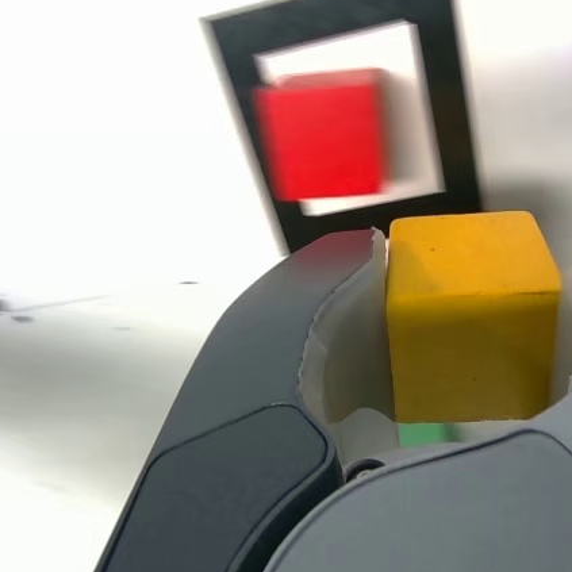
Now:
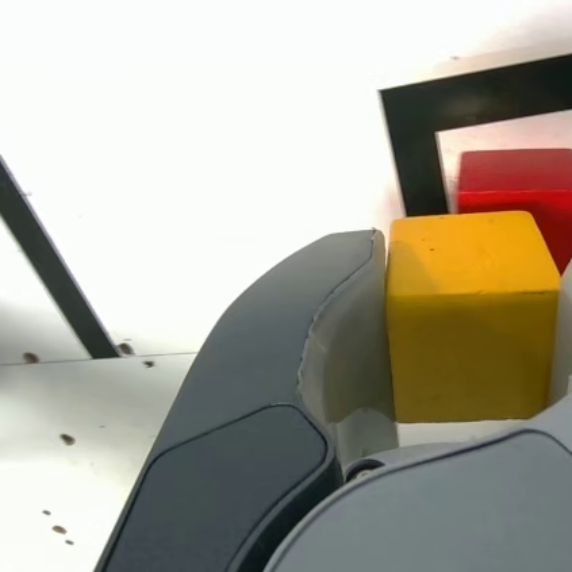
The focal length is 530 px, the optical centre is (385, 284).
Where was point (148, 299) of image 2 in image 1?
[17, 248]
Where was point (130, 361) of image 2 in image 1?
[6, 318]
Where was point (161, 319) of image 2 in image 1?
[33, 269]
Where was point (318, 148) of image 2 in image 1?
[159, 79]
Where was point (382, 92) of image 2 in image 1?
[209, 22]
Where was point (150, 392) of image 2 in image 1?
[31, 350]
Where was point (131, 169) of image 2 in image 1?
out of view
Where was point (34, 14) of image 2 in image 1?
out of view
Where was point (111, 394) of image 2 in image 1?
out of view
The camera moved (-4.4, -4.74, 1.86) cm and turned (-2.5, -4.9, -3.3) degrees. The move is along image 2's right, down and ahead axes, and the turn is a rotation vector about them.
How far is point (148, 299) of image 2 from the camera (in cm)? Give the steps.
Same point in image 1: (17, 248)
Lens distortion: small
With the camera's turn undone = (17, 248) rotated by (2.5, 4.9, 3.3) degrees = (82, 208)
Disparity in y = 208 − 299 = -91 px
Pixels from centre = 208 − 284 = -76 px
Depth = (focal length × move down − pixels from centre × move ahead) ÷ disparity = (530 × (-4.74) − (-76) × 1.86) ÷ (-91) = (-2512.2 − (-141.36)) ÷ (-91) = -2370.84 ÷ (-91) = 26.1 cm
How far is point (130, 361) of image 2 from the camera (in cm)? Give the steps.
Same point in image 1: (6, 318)
Lens distortion: small
With the camera's turn undone = (6, 318) rotated by (2.5, 4.9, 3.3) degrees = (70, 274)
Disparity in y = 274 − 361 = -87 px
Pixels from centre = 274 − 284 = -10 px
Depth = (focal length × move down − pixels from centre × move ahead) ÷ disparity = (530 × (-4.74) − (-10) × 1.86) ÷ (-87) = (-2512.2 − (-18.6)) ÷ (-87) = -2493.6 ÷ (-87) = 28.7 cm
